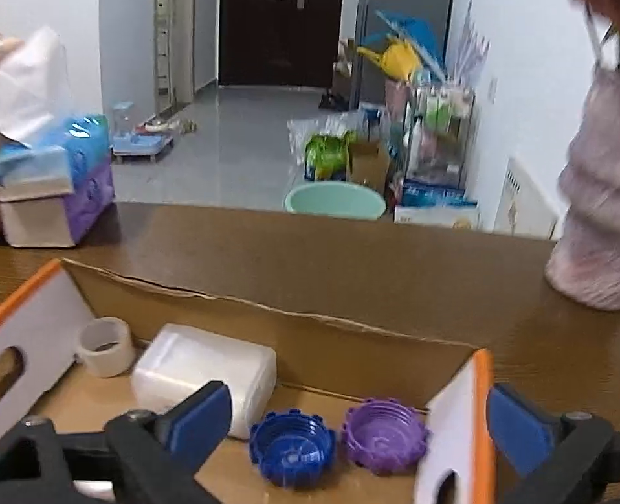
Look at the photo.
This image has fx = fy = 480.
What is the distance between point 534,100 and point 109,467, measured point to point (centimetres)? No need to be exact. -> roughly 139 cm
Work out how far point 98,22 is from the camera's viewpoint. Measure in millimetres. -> roughly 2323 mm
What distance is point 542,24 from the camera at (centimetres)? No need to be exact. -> roughly 115 cm
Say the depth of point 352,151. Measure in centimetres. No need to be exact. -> roughly 242 cm
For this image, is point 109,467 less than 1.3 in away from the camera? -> nope
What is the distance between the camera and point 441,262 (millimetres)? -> roughly 502 mm
